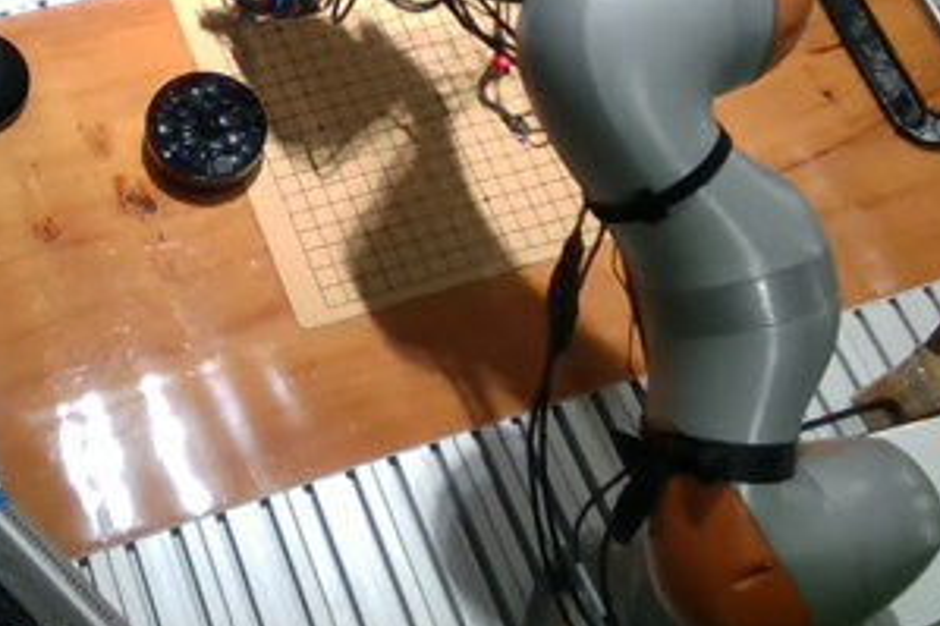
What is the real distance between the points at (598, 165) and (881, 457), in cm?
30.4
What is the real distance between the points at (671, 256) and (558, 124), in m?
0.12
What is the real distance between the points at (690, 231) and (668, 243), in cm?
1.9
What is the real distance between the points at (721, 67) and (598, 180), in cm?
10.8
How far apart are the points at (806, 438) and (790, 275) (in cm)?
14.7
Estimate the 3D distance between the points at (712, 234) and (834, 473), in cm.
20.1
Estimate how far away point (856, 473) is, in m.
1.00
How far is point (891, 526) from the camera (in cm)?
98.0
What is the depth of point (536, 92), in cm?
96.0
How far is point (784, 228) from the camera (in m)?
0.95
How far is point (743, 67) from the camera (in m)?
0.95
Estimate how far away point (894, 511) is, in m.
0.99
